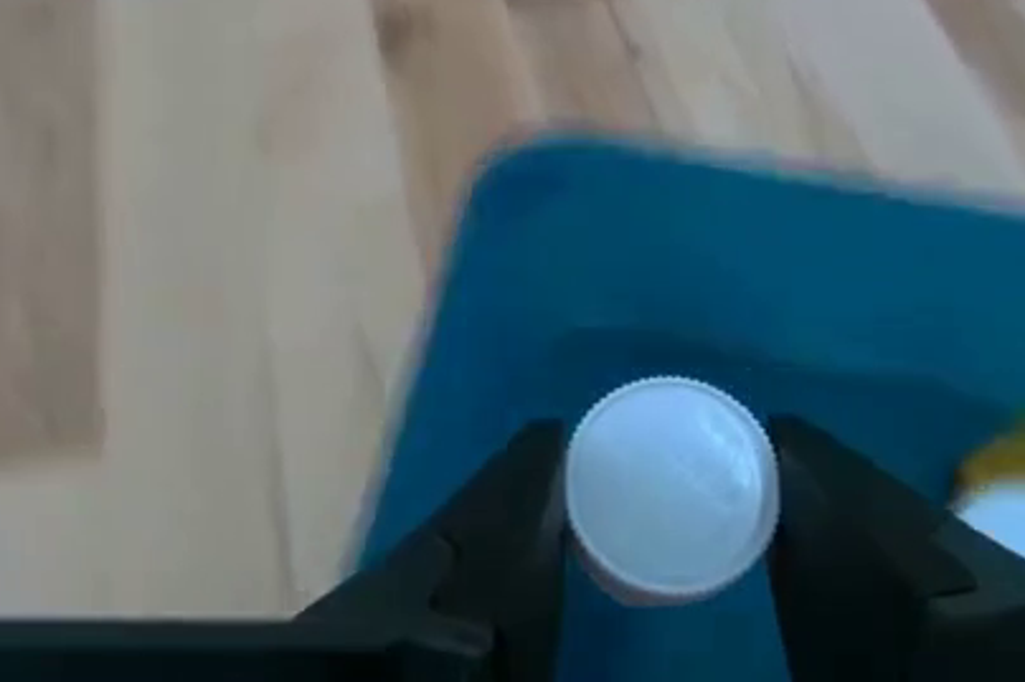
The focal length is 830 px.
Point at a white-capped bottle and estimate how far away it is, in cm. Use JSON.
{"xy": [673, 490], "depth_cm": 9.6}
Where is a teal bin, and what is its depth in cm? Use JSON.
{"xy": [574, 275], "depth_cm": 20.4}
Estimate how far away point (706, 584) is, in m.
0.092
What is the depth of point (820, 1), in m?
0.272
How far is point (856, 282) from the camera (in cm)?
18.8
